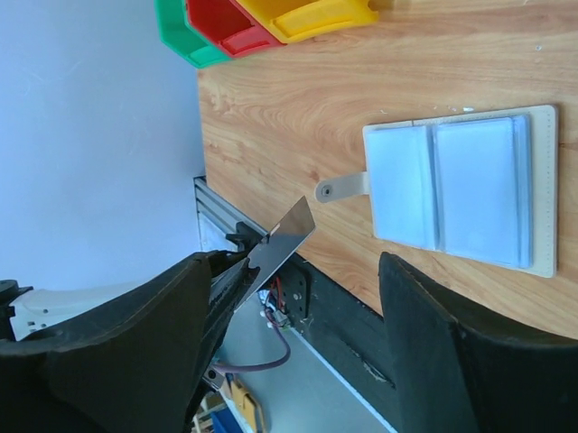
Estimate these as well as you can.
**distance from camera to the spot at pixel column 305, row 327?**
Estimated at 52.1 centimetres.

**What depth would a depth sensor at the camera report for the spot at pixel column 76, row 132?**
The camera is 63.7 centimetres from the spot at pixel column 76, row 132.

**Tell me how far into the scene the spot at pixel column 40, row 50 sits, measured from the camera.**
Around 57.4 centimetres.

